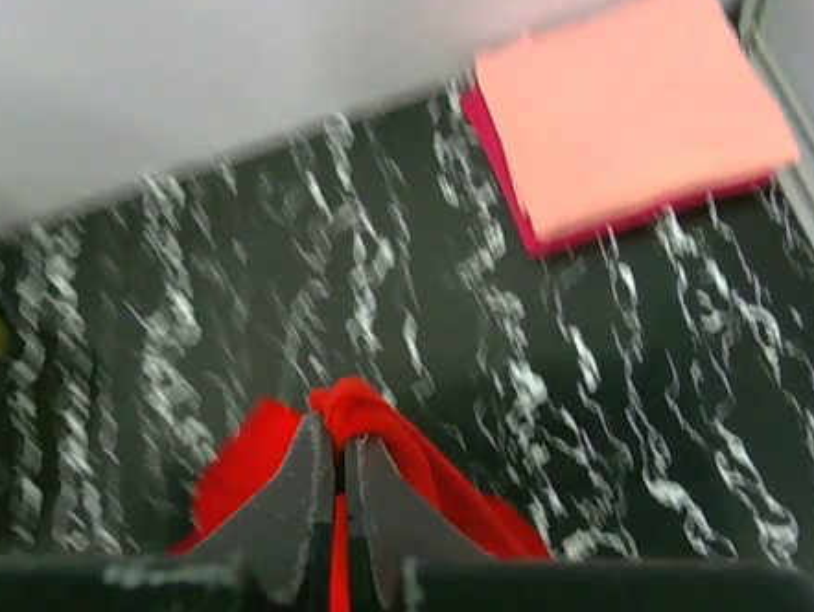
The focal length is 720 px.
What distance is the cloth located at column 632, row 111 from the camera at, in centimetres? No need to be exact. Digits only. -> 65
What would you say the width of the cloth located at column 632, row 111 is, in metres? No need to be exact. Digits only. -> 0.23
